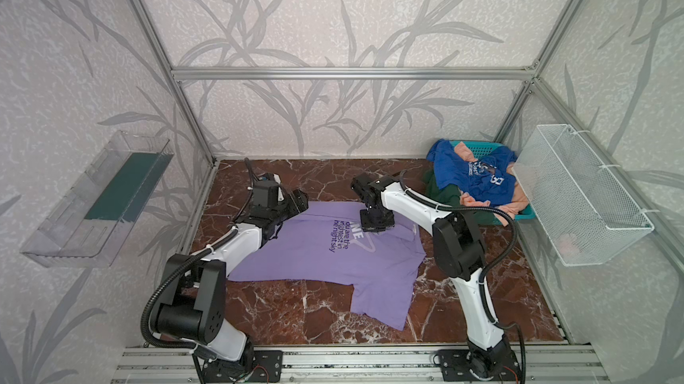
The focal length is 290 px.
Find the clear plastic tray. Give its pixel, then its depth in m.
(133, 165), 0.783 m
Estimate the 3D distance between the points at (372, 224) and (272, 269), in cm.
34.2
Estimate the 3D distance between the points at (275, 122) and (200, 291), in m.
0.80
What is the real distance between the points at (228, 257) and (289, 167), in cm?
72.2
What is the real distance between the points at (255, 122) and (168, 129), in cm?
29.9
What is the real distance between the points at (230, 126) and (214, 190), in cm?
26.1
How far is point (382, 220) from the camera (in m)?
0.87
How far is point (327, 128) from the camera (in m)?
1.18
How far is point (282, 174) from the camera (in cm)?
119.9
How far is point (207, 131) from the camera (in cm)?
116.4
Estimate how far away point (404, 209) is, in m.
0.68
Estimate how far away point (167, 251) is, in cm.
98.5
